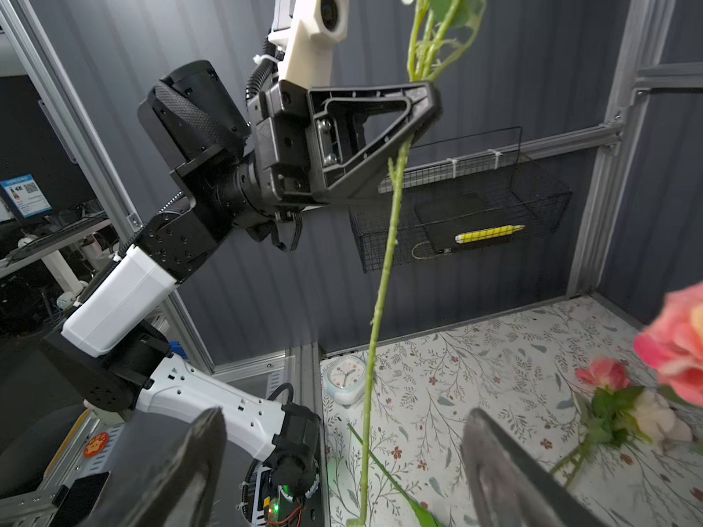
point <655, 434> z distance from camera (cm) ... 47.3
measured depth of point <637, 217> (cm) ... 65.6
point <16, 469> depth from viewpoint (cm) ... 93.8
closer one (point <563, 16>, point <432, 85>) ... point <432, 85>
